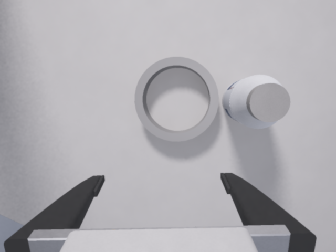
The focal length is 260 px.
1. Estimate the distance between the camera and the point at (151, 51). Use centimetres.
30.7 centimetres
2. Need the closer of the bottle seen at (256, 101) and the point at (221, 90) to the camera.
the bottle seen at (256, 101)
3. Compute the depth of the point at (224, 205) in camera coordinates. Use centimetres.
31.9 centimetres
4. distance camera the point at (29, 62)
Use centimetres.
32.4 centimetres
